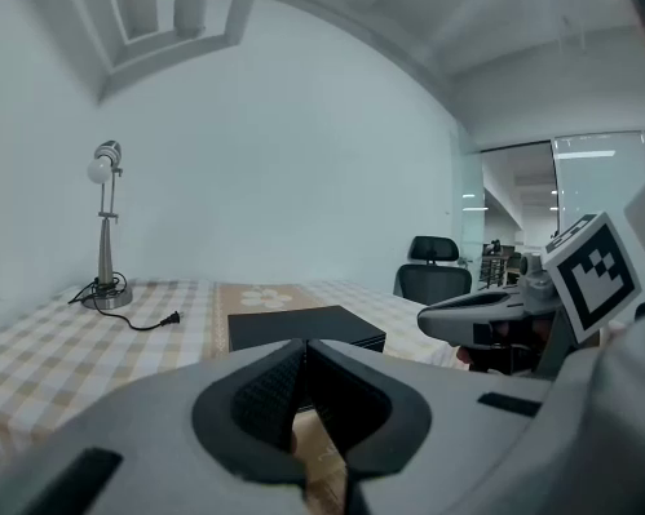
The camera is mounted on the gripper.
Q1. Need depth of the box located at (303, 325) from the camera.
[a] 0.577 meters
[b] 0.062 meters
[c] 0.130 meters
[d] 0.274 meters
A1. [d] 0.274 meters

Q2. How far is the box located at (303, 325) from the spot at (321, 231)?
[a] 1.331 meters
[b] 0.677 meters
A2. [b] 0.677 meters

Q3. camera distance: the spot at (180, 187) less than the spot at (321, 231)?
[a] No
[b] Yes
A3. [b] Yes

